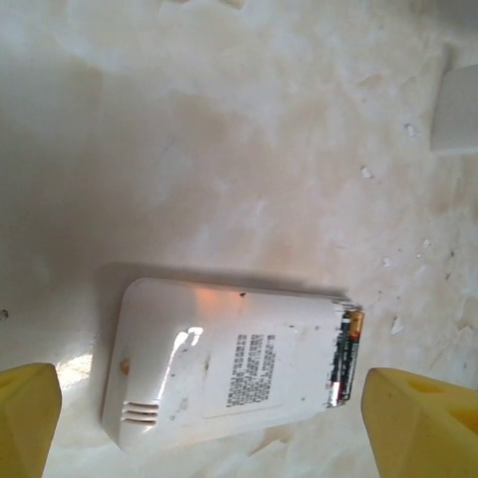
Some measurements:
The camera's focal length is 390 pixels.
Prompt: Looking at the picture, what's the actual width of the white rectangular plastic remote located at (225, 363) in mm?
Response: Something like 53 mm.

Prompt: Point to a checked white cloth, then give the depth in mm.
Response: The camera can't see the checked white cloth from here.

